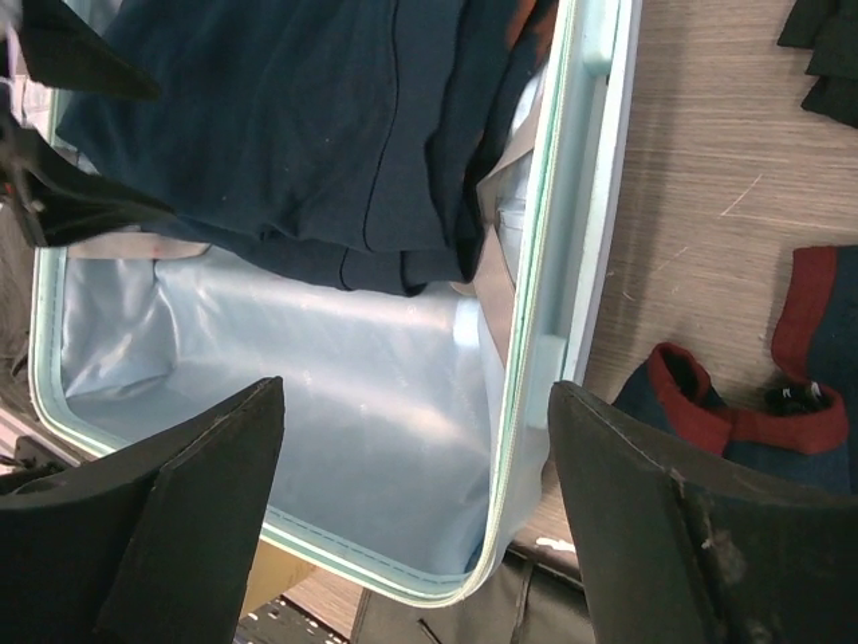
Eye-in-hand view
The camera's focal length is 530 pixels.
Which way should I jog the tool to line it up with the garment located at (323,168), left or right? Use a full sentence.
With respect to the fingers, the garment located at (323,168) is located on the left.
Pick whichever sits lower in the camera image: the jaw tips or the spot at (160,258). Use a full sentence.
The jaw tips are lower in the camera image.
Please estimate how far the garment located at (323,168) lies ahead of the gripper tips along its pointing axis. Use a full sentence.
The remaining forward travel before the fingers are even with the garment located at (323,168) is 21 cm.
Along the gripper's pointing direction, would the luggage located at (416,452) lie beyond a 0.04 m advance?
yes
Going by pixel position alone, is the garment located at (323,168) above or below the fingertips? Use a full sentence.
In the image, the garment located at (323,168) is above the fingertips.
